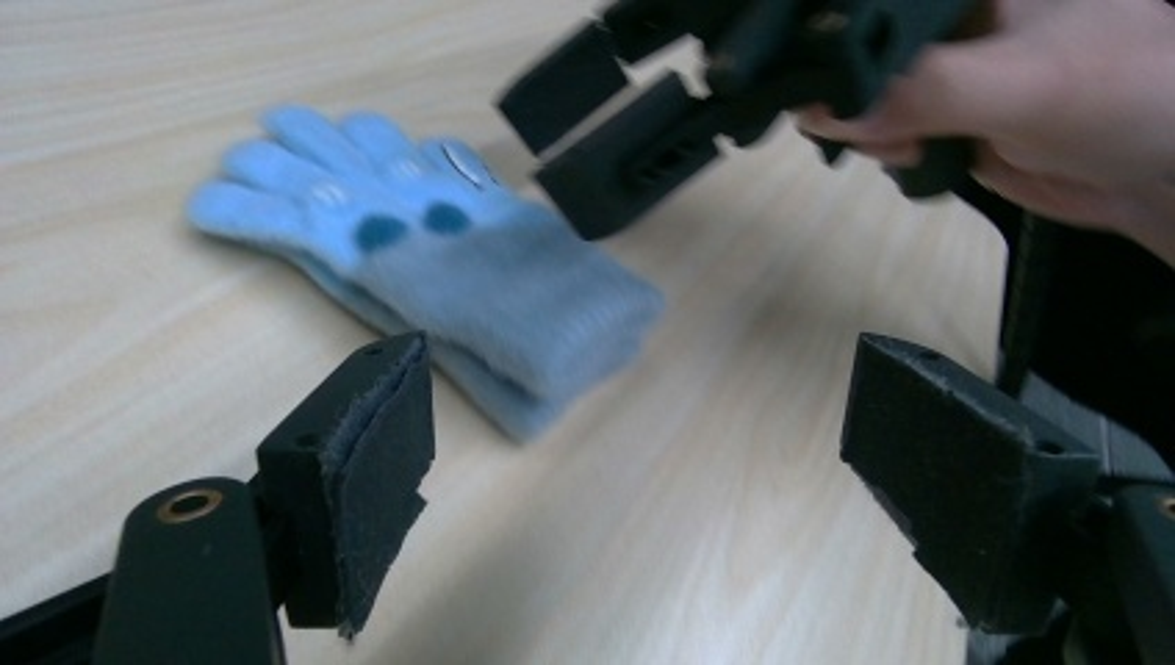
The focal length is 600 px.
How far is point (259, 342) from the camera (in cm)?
15.6
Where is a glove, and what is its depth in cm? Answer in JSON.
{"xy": [458, 278], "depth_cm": 16.0}
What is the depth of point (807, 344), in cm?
24.0
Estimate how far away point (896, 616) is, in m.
0.17
